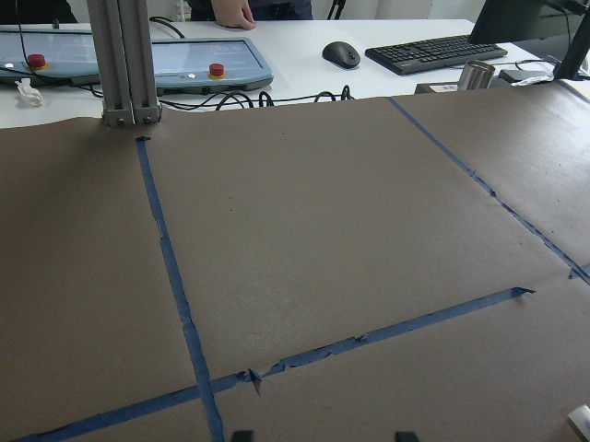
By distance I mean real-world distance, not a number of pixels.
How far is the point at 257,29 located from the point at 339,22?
28.2 cm

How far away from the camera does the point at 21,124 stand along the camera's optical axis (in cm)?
71.8

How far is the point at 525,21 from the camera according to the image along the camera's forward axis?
890 mm

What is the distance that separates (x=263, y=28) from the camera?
119.9cm

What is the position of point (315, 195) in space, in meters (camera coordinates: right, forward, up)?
(0.024, 0.497, 0.032)

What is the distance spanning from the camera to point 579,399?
34.1cm

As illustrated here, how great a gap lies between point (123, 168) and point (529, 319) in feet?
1.47

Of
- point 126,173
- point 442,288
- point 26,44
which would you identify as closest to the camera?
point 442,288

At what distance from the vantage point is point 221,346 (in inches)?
13.33

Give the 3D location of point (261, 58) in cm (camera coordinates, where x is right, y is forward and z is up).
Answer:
(-7.6, 95.5, 36.8)

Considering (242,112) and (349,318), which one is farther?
(242,112)

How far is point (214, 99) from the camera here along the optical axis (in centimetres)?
84.6

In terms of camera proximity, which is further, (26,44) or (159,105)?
(26,44)

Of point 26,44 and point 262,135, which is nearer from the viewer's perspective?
point 262,135

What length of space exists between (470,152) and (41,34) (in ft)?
2.97

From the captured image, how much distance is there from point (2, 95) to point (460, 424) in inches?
34.78

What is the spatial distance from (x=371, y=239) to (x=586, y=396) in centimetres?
22.5

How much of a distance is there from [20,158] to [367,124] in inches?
17.74

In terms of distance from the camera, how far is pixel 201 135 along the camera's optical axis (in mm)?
562

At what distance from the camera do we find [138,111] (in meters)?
0.54

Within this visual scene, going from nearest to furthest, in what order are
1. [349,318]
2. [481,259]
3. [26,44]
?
[349,318], [481,259], [26,44]

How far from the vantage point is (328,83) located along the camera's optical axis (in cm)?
97.4

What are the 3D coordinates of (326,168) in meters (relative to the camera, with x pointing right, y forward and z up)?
(0.039, 0.540, 0.069)
